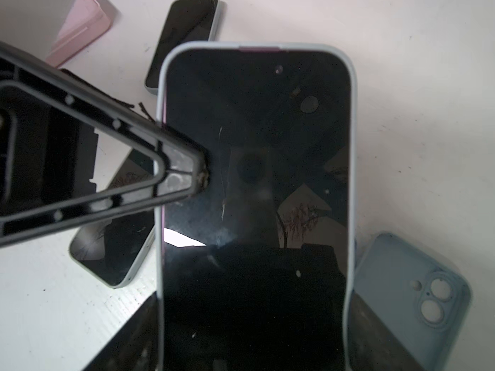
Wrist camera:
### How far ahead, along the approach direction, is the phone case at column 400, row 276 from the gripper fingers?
Approx. 7.6 centimeters

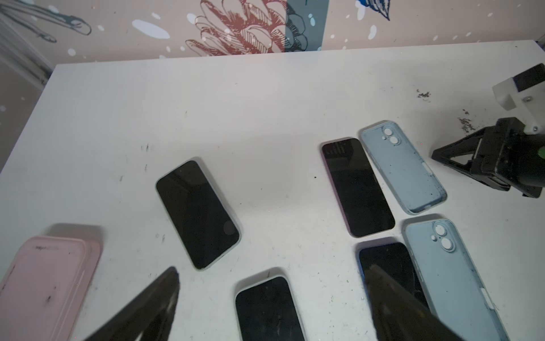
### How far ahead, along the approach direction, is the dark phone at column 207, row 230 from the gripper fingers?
Approx. 14.3 centimeters

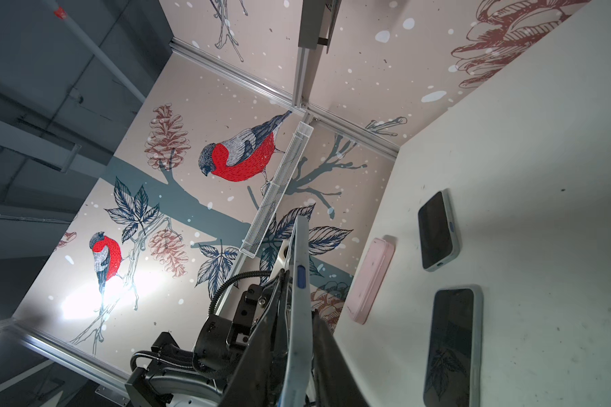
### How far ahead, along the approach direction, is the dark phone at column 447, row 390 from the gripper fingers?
Approx. 9.4 centimeters

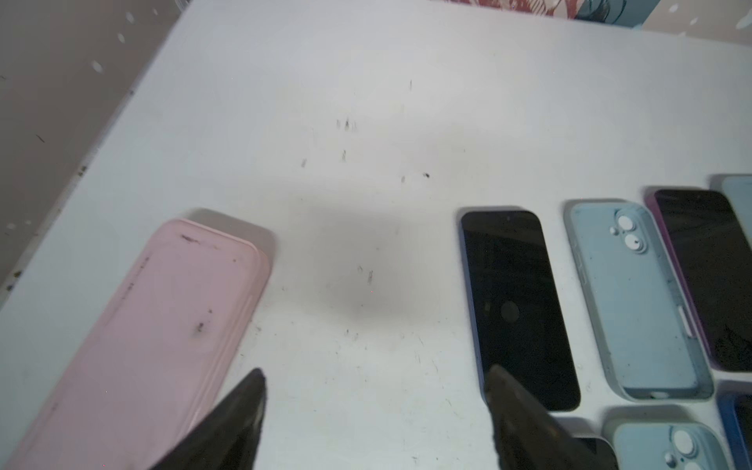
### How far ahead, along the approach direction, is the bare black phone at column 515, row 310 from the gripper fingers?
Approx. 9.8 centimeters

